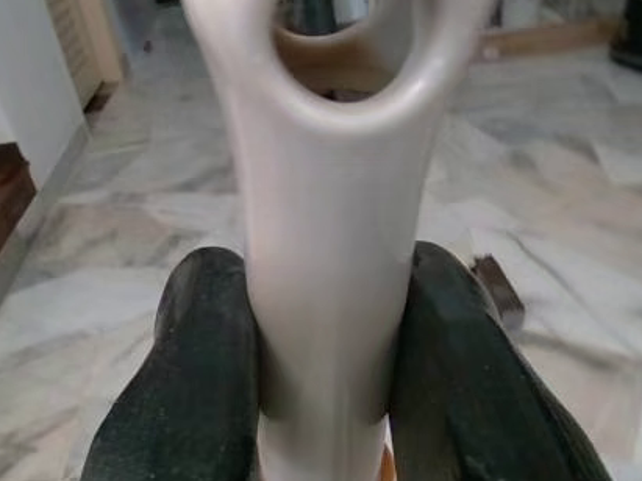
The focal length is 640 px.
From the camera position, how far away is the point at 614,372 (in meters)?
1.110

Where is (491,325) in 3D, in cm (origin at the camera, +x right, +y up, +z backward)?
(2.1, -1.0, -7.9)

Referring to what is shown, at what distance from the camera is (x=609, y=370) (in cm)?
111.4

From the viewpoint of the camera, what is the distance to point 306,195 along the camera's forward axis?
0.216ft

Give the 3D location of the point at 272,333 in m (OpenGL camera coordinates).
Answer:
(-0.006, -0.012, -0.079)

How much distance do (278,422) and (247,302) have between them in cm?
1.9

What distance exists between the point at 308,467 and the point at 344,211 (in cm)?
4.7

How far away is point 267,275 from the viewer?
0.075 m

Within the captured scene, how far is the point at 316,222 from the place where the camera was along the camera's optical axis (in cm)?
6.8

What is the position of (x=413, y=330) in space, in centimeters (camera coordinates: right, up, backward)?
(1.2, -1.2, -8.4)

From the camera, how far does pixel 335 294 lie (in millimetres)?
74

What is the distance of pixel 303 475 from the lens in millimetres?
97

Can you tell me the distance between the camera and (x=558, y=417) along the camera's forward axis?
73 mm

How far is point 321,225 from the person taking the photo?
68 millimetres
